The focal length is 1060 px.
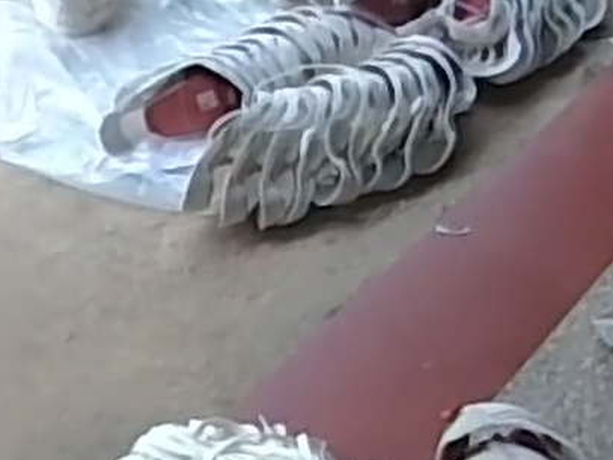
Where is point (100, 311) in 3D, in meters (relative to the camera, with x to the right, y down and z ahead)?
(-0.258, 0.103, 1.347)

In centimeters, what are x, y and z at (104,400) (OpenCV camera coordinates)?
(-22.6, 19.2, 120.5)

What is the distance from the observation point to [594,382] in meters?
1.22

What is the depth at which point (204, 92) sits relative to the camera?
156.6 cm

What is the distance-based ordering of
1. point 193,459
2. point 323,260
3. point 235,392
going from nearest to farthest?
1. point 193,459
2. point 235,392
3. point 323,260

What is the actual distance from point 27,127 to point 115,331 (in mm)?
440

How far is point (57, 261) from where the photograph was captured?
1430 mm

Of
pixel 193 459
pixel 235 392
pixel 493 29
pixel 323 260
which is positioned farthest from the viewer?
pixel 493 29

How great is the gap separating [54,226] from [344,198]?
1.320 ft

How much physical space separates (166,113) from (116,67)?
10.63 inches

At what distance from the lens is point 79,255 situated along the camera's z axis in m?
1.44

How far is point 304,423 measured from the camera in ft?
3.90

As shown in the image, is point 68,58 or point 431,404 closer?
point 431,404

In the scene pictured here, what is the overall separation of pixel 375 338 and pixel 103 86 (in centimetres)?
69.4

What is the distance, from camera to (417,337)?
127.6 centimetres

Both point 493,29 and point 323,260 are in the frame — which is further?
point 493,29

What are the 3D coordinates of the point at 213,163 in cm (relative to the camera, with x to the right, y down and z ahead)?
(-12.1, -8.6, 139.3)

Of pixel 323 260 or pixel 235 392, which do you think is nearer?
pixel 235 392

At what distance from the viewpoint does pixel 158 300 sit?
4.422 ft

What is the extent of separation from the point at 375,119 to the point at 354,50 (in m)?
0.18

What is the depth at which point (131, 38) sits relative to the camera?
1845 mm

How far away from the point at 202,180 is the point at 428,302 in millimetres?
333

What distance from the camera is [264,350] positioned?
125.2 cm
